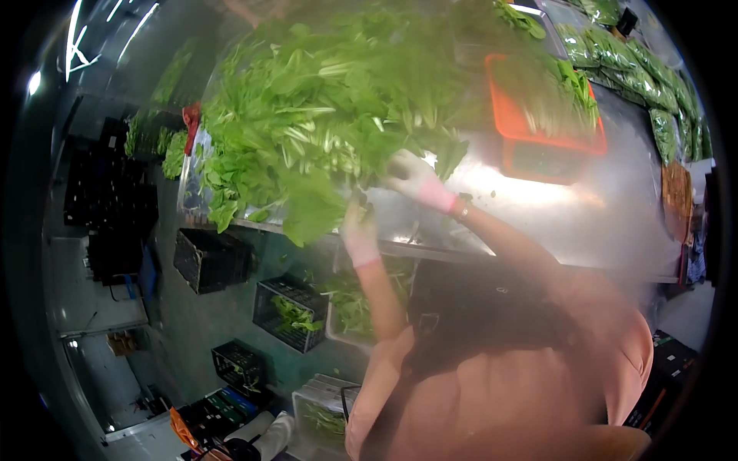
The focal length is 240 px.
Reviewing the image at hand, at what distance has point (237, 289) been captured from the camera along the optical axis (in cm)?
164.2

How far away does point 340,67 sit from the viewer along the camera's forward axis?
0.470m

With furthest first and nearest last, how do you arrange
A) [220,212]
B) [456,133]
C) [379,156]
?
[220,212], [456,133], [379,156]

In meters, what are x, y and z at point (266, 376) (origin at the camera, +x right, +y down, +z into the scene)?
(-0.743, 1.197, 1.514)

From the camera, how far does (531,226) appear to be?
0.441m

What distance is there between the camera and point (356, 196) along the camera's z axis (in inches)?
17.70

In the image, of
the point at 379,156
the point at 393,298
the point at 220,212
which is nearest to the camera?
the point at 379,156

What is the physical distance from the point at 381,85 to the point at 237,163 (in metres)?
0.435

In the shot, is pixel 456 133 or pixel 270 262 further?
pixel 270 262

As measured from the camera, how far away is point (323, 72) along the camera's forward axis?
466 millimetres

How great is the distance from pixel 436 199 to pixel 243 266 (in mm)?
1588

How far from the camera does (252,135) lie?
53.6 centimetres

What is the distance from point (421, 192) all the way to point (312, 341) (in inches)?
47.41

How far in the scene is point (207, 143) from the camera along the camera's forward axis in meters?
0.849

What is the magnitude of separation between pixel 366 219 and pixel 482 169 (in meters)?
0.309

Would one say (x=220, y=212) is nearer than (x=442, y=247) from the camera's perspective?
No

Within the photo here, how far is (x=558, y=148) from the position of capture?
0.359 m

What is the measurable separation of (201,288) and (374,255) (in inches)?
53.47

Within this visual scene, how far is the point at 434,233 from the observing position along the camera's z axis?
0.530m

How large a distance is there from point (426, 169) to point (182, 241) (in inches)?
63.76

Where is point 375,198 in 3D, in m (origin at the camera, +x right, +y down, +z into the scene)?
(0.041, -0.074, 0.609)

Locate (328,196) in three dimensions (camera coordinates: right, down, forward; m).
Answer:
(-0.057, -0.055, 0.432)

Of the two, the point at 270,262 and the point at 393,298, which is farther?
the point at 270,262
